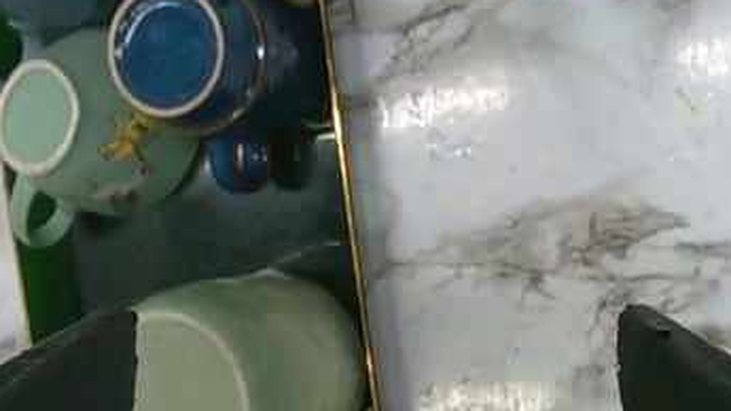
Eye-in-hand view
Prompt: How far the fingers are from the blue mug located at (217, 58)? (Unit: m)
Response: 0.182 metres

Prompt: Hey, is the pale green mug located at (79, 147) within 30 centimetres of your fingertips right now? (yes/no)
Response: yes

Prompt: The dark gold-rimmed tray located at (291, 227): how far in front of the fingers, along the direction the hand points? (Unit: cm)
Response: 16.7 centimetres

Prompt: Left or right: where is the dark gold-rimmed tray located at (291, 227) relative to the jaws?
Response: left

